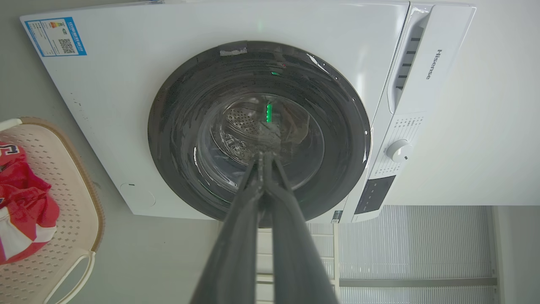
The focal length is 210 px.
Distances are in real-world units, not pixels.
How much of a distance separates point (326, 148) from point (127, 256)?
0.77 metres

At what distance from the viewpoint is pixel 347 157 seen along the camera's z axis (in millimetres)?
460

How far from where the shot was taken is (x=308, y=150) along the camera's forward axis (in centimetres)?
50.2

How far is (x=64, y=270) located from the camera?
0.37 meters

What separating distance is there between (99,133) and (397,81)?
70.0 centimetres

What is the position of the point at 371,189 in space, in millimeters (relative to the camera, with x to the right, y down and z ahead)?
(285, 123, 567)

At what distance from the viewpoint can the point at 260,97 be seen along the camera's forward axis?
0.42m

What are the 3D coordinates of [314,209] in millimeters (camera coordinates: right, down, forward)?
(121, 168, 541)

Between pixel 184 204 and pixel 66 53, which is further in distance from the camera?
pixel 184 204

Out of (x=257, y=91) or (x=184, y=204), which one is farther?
(x=184, y=204)

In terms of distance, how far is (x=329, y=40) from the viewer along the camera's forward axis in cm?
35.2

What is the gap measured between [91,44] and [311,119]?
467mm

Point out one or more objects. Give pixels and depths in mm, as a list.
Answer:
- green glint (268,112): 464 mm

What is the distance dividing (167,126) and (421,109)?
54.3 centimetres

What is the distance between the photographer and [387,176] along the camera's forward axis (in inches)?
21.21

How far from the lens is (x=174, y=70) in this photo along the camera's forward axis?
1.320ft

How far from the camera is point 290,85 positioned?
383 mm
